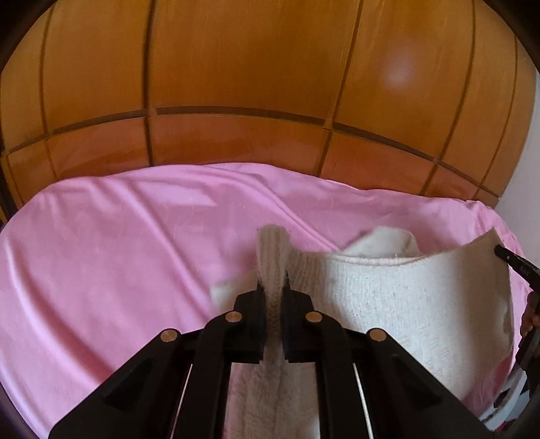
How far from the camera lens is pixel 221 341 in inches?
2.44

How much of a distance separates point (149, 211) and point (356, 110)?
44.9 centimetres

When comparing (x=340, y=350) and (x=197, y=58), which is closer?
(x=340, y=350)

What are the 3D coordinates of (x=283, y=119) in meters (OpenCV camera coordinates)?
(0.026, -0.219, 0.383)

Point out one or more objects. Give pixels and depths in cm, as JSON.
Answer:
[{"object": "pink sheet", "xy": [101, 253], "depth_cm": 21.8}]

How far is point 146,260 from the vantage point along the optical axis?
0.231 metres

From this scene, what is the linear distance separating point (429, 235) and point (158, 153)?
2.106 ft

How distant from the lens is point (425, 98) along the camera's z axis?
0.330m

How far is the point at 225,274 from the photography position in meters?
0.241

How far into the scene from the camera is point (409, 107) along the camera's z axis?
35.5 centimetres

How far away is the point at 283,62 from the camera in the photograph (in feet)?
0.986

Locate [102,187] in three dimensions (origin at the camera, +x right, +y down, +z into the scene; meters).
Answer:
(-0.336, -0.076, 0.306)

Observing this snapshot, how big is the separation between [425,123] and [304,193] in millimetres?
392

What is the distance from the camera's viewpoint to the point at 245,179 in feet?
1.202

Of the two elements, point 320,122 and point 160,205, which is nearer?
point 160,205

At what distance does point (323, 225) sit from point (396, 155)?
319mm

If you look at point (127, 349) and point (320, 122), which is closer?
point (127, 349)

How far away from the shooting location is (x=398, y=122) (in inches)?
15.15
